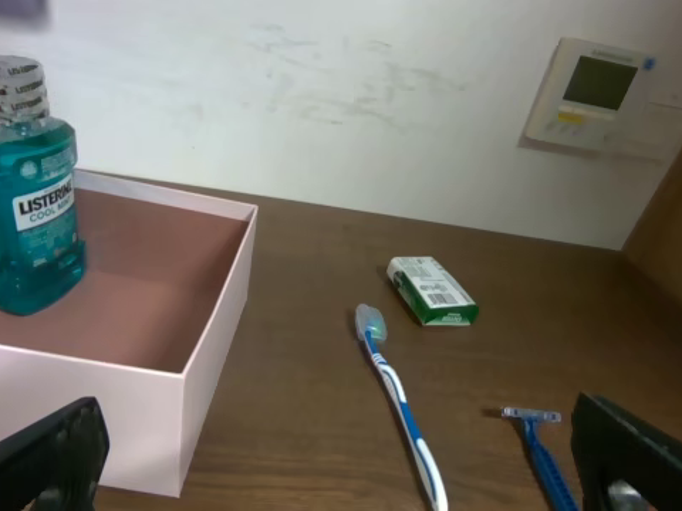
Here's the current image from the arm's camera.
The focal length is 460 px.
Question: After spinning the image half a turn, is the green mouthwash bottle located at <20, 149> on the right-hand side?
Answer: Yes

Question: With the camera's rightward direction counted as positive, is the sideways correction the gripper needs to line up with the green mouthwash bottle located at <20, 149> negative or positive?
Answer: Negative

